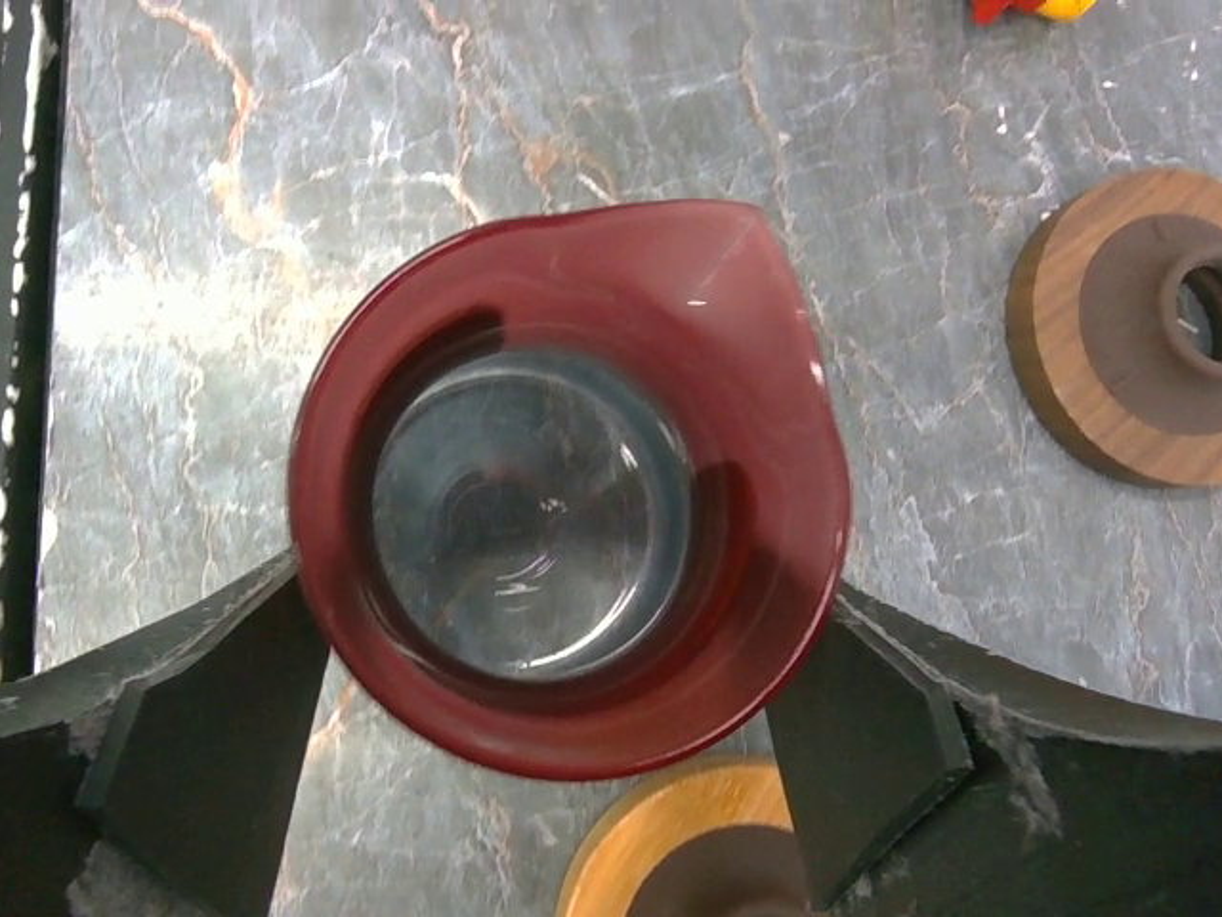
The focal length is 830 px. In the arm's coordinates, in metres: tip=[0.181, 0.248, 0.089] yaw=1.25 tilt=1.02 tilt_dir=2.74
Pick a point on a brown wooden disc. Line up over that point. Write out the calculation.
Brown wooden disc: at (1171, 415)
Going straight down, the gripper lands at: (537, 553)
Offset right in the image: about 0.200 m
Offset up in the image: about 0.043 m
Image right, in the arm's axes = (cos(yaw), sin(yaw)) = (cos(1.25), sin(1.25)) = (0.315, 0.949)
Image up, in the arm's axes = (-sin(yaw), cos(yaw)) = (-0.949, 0.315)
Move = offset right * image right + offset up * image up = 0.200 * (0.315, 0.949) + 0.043 * (-0.949, 0.315) = (0.022, 0.203) m
Target = tip + move = (0.181, 0.248) + (0.022, 0.203) = (0.203, 0.451) m
Distance to move = sqrt(0.022^2 + 0.203^2) = 0.204 m
Lined up before moving (within 0.02 m)? 0.204 >= 0.02, so no
